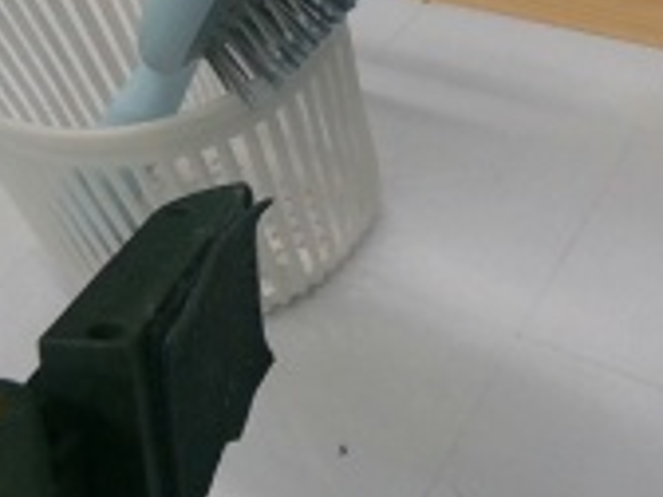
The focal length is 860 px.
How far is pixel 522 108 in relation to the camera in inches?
12.95

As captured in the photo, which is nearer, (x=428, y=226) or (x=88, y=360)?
(x=88, y=360)

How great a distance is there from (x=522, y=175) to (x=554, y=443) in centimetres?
10.8

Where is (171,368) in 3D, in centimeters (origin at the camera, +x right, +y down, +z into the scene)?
(-1.4, 1.1, 7.9)

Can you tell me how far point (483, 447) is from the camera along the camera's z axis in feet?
0.787

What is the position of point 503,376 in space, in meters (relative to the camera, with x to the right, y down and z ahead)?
(0.052, 0.038, 0.253)

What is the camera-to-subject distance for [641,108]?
315 mm

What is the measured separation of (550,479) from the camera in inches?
9.02

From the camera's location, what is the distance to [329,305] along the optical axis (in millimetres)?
286

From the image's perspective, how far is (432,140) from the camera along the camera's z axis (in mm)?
329

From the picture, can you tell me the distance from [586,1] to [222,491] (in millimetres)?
283

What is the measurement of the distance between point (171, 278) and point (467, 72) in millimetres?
286

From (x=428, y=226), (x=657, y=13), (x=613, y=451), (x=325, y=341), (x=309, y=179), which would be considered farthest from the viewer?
(x=657, y=13)

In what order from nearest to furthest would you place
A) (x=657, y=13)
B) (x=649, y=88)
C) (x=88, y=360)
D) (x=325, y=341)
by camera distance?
(x=88, y=360) < (x=325, y=341) < (x=649, y=88) < (x=657, y=13)

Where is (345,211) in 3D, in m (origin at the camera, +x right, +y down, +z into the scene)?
(0.005, -0.012, 0.281)

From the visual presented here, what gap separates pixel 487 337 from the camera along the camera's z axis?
0.864 ft

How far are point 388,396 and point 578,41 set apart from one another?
0.181 m

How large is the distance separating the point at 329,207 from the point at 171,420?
7.69 inches

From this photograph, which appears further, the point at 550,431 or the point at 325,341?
the point at 325,341

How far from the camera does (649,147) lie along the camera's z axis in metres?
0.301

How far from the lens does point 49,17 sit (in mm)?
317

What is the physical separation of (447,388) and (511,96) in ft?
0.444

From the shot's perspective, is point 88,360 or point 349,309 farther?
point 349,309
